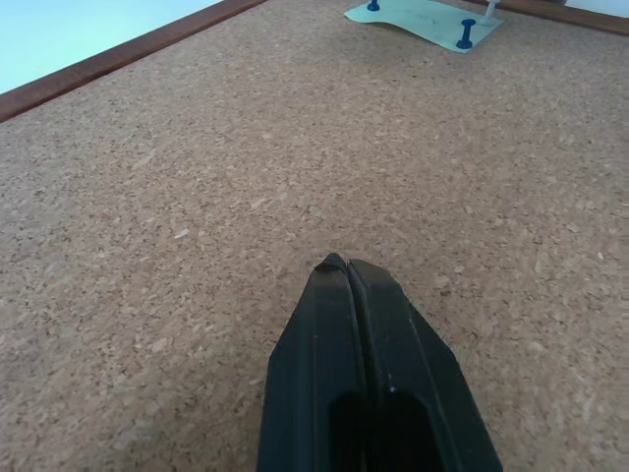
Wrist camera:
[request] distance from camera to the green note at pixel 422,18, in mm? Use a full sentence.
[reply] Relative to the camera, the green note at pixel 422,18 sits at a depth of 217 mm.
[request] What's the z-distance of the spot at 488,76 from the camera, in mm? Tell me briefly.
[reply] The camera depth at the spot at 488,76 is 176 mm.
[request] What is the true 3D distance from the green note at pixel 422,18 to the spot at 56,176, in mm? Use a full sentence.
[reply] A string stretched from the green note at pixel 422,18 to the spot at 56,176 would measure 201 mm.
